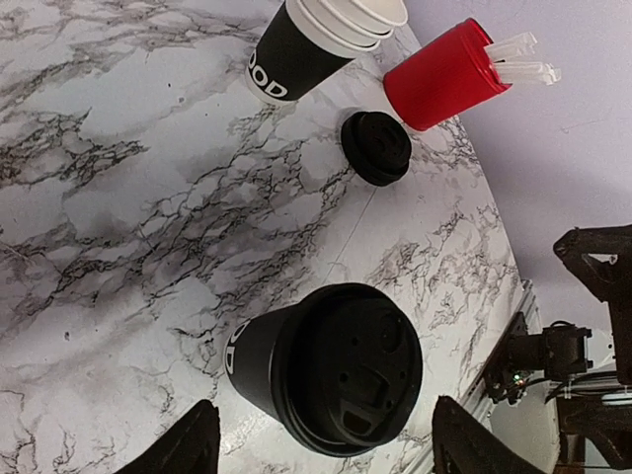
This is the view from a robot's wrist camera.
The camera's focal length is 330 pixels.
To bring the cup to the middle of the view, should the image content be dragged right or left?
left
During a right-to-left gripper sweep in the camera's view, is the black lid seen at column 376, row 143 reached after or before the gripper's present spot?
before
